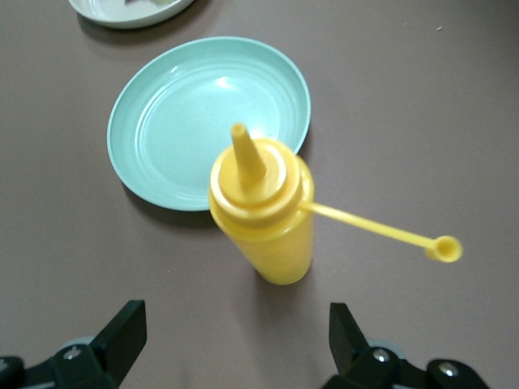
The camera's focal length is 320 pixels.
The plate at <175, 113>, left or right of the fingertips, and how much? Reply in plain English.
Best guess: 78 mm left.
What lateral offset separates the yellow squeeze bottle at <262, 182> from the gripper's fingertips? Reply in plain English.
11 mm right, roughly.
In the camera on the hand, the plate at <175, 113> is how much up or down from the gripper center line? Reply in plain English.
Should be 127 mm up.
